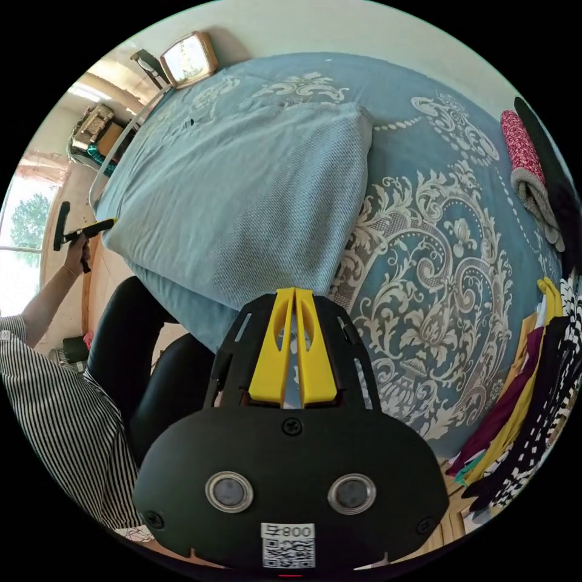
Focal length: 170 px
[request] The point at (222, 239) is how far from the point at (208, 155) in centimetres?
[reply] roughly 25.8 cm
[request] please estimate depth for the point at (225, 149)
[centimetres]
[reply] roughly 28.1 cm
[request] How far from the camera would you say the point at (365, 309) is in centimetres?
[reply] roughly 23.9 cm
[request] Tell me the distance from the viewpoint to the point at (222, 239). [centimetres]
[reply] roughly 26.3 cm
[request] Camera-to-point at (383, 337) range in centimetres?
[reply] roughly 23.1 cm
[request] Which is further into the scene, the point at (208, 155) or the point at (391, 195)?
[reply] the point at (208, 155)
